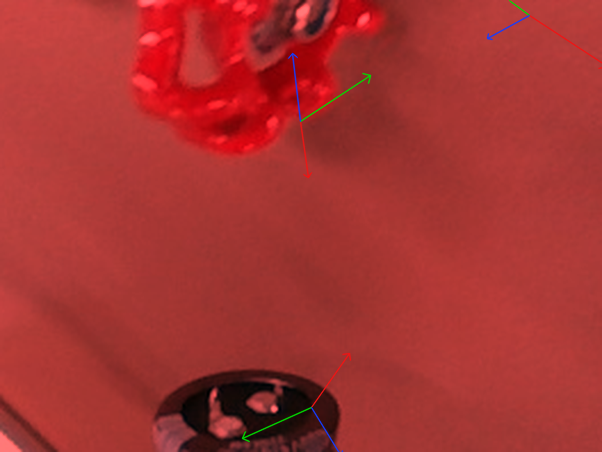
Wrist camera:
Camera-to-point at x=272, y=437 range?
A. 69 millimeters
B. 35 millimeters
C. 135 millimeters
C
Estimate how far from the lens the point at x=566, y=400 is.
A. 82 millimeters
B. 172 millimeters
B
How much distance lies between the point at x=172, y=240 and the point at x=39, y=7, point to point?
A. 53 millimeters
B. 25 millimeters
A
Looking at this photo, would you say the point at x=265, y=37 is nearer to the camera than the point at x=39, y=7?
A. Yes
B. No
A
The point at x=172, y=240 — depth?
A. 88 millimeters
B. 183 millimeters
B
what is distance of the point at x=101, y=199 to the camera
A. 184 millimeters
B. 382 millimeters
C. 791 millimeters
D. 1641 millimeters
A
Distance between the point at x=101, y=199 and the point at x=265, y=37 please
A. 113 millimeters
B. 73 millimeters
B
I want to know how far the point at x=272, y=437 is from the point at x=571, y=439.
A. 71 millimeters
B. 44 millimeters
A
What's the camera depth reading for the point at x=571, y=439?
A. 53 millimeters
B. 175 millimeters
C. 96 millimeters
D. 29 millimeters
B
